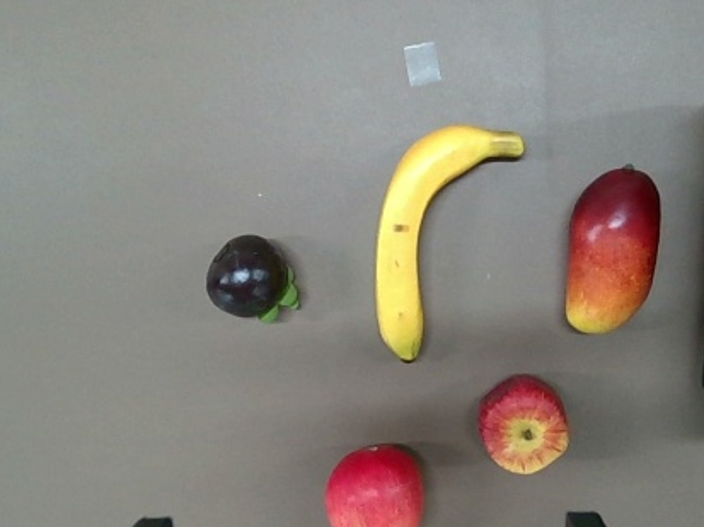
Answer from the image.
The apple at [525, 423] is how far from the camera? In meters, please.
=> 0.463 m
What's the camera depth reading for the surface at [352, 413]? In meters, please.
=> 0.546 m
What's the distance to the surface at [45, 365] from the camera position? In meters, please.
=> 0.591 m
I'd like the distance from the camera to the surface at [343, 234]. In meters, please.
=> 0.529 m
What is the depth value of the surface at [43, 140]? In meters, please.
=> 0.565 m
